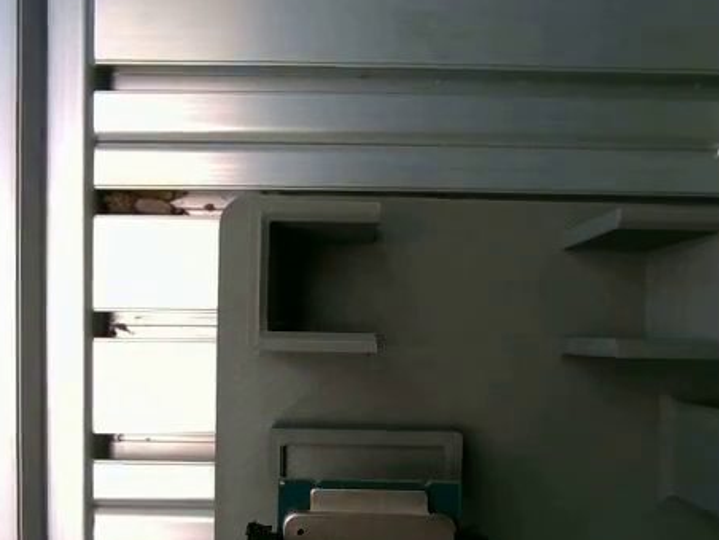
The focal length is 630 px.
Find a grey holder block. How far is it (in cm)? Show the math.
Pixel: (691, 244)
Edges: (652, 207), (652, 357)
Apparent size = 357 − 207 = 150 px
Real size ≈ 3.8 cm
Distance = focal length × real size ÷ apparent size = 630 × 3.8 ÷ 150 = 16.0 cm
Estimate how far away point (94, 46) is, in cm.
20.1
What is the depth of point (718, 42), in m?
0.202
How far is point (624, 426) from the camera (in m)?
0.199
